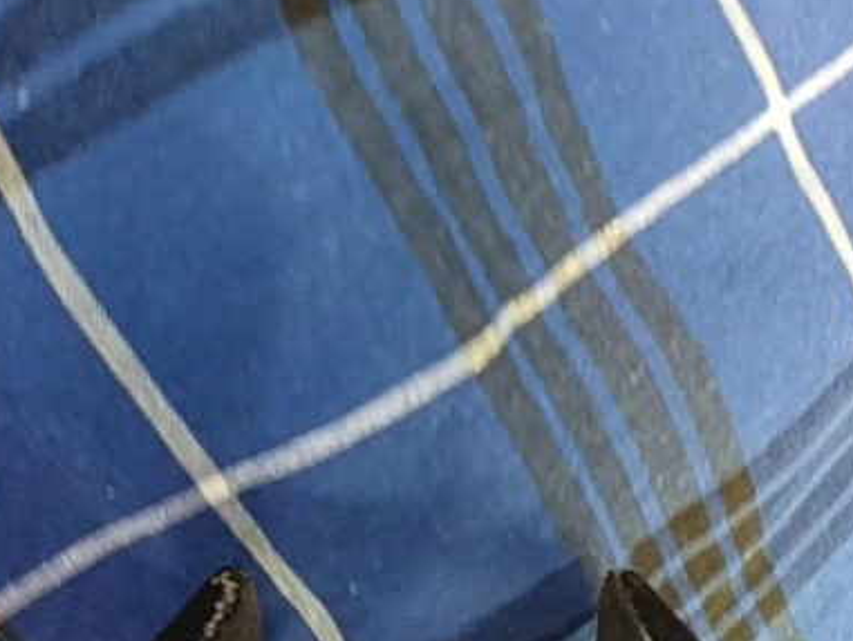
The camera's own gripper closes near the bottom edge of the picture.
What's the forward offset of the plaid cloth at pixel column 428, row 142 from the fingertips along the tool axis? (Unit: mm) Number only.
24
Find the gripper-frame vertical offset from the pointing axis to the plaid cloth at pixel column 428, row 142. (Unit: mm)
58 up
